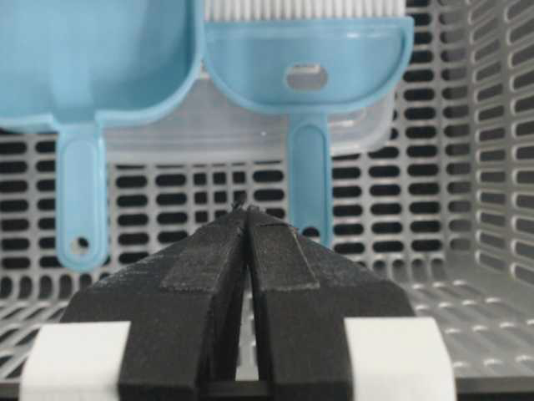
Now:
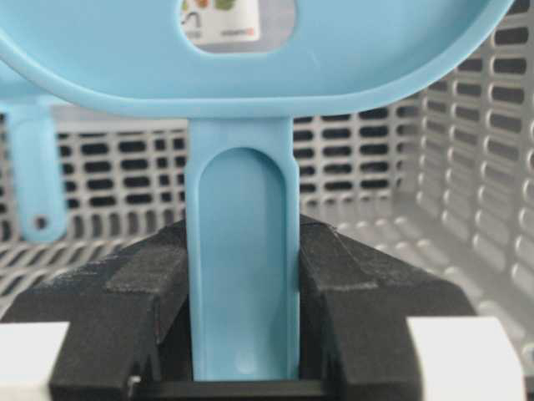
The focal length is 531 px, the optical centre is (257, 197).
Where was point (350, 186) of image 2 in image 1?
[400, 248]
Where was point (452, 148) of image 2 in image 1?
[516, 193]
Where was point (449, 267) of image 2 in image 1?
[529, 317]
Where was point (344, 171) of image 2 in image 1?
[394, 230]
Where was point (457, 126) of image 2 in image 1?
[520, 168]
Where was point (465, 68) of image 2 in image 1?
[524, 110]
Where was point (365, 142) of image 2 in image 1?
[415, 199]
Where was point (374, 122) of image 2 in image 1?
[423, 179]
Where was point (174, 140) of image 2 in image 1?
[216, 193]
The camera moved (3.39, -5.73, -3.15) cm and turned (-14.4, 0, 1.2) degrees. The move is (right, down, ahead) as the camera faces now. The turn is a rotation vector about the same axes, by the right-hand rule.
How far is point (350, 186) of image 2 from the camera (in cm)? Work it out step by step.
Match in image 1: (400, 248)
Lens distortion: small
With the camera's turn undone = (400, 248) rotated by (14.4, 0, -1.2) degrees = (401, 111)
Disparity in y = 111 − 186 = -75 px
Pixels from centre = 111 − 197 = -86 px
Depth = (focal length × move down − pixels from centre × move ahead) / disparity = (531 × (-5.73) − (-86) × (-3.15)) / (-75) = (-3042.63 − 270.9) / (-75) = -3313.53 / (-75) = 44.2 cm
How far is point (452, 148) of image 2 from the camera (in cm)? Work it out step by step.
Match in image 1: (516, 193)
Lens distortion: small
With the camera's turn undone = (516, 193) rotated by (14.4, 0, -1.2) degrees = (524, 51)
Disparity in y = 51 − 148 = -97 px
Pixels from centre = 51 − 197 = -146 px
Depth = (focal length × move down − pixels from centre × move ahead) / disparity = (531 × (-5.73) − (-146) × (-3.15)) / (-97) = (-3042.63 − 459.9) / (-97) = -3502.53 / (-97) = 36.1 cm
